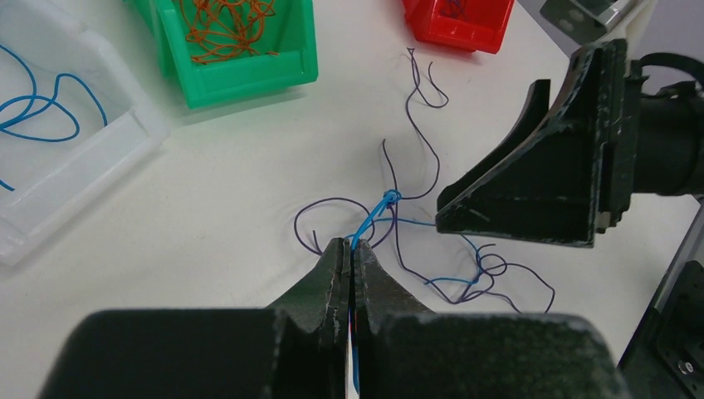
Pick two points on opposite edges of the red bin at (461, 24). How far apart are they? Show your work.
Physical span ≈ 12.5 cm
Edge pixels: (409, 27), (506, 27)
Span in pixels = 506 - 409 = 97 px
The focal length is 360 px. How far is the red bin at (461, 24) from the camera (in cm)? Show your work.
Distance from the camera = focal length × physical span / span in pixels = 360 × 12.5 / 97 = 46.4 cm
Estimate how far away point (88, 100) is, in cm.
25.2
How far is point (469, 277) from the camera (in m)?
0.336
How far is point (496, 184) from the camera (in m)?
0.201
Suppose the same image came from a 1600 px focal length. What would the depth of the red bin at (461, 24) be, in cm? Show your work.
Distance from the camera = focal length × physical span / span in pixels = 1600 × 12.5 / 97 = 206.2 cm
